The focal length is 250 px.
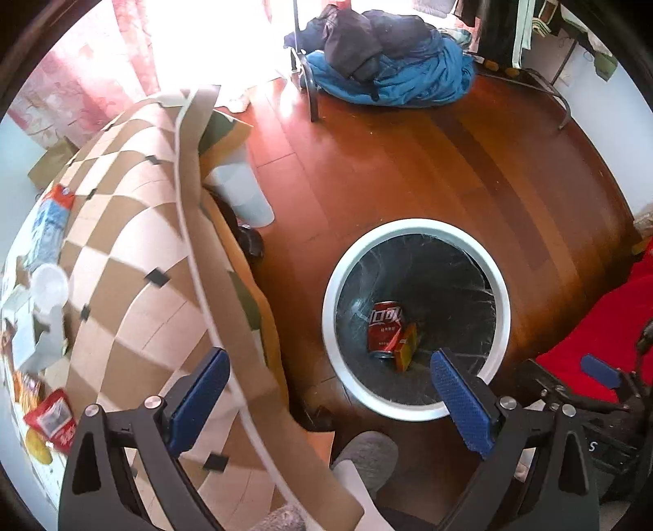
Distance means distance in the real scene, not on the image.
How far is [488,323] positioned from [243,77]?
3.411ft

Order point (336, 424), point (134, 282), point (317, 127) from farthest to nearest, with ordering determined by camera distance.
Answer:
point (317, 127), point (336, 424), point (134, 282)

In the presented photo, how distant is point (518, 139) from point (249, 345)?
109.9cm

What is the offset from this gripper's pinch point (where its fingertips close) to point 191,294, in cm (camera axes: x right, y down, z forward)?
(-9.1, -2.4, 1.8)

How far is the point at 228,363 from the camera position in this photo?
0.103 meters

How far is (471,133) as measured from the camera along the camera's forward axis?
0.652m

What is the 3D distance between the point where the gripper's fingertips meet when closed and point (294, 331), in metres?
0.413

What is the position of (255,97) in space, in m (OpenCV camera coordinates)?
(-0.270, -0.671, 0.728)

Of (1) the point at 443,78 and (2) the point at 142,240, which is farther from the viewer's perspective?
(1) the point at 443,78

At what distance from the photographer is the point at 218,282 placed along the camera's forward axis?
187mm

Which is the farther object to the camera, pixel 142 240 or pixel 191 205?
pixel 191 205

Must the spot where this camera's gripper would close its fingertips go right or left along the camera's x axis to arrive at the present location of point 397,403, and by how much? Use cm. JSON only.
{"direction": "right", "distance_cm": 7.9}

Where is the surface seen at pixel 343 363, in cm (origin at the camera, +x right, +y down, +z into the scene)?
(1.6, 9.1, 25.7)

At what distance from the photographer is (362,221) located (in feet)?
1.915

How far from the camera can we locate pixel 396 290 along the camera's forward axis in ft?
1.535

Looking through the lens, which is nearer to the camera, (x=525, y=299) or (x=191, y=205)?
(x=191, y=205)

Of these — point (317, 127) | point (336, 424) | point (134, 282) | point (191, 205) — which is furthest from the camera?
point (317, 127)

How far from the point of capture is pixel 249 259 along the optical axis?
0.547 metres

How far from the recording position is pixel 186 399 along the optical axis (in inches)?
2.66

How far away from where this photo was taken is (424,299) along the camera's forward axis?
447 millimetres

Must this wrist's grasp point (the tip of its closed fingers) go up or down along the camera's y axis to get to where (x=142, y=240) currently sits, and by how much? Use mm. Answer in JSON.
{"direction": "up", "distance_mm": 59}

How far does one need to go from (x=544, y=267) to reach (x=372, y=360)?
0.596m

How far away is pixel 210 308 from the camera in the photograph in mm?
161

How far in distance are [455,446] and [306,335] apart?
0.457 metres

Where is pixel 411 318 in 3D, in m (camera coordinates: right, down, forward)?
(0.172, 0.085, 0.499)

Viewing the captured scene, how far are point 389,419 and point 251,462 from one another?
44.4 cm

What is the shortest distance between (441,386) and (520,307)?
2.047 ft
